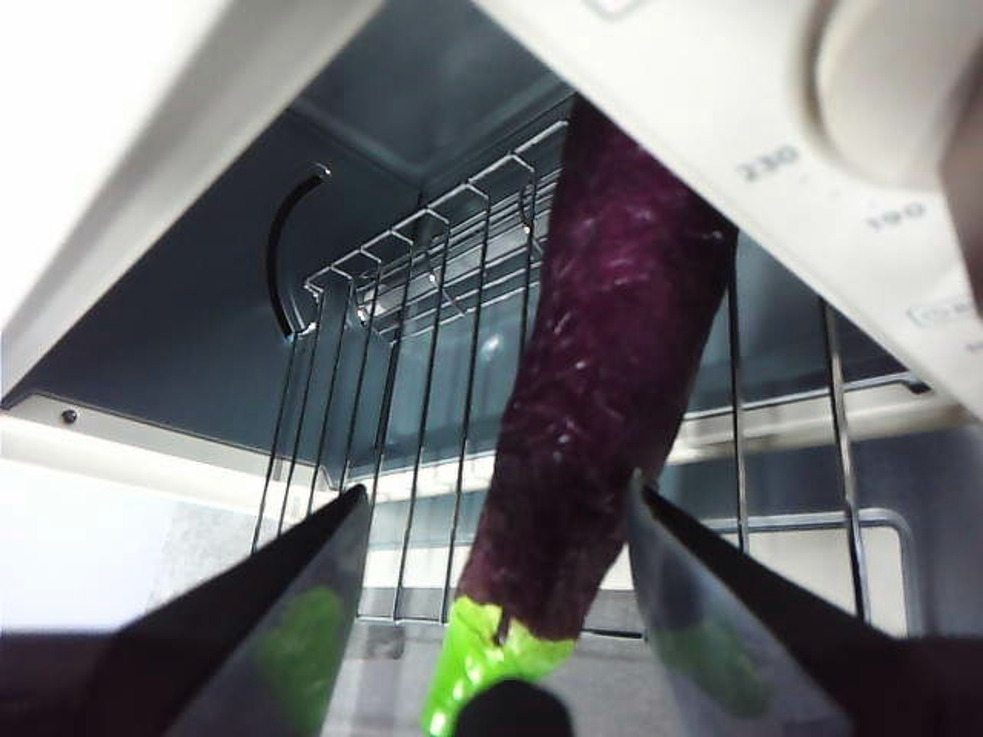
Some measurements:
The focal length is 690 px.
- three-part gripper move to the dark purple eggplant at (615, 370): right 2.1 centimetres / up 2.5 centimetres / forward 0.5 centimetres
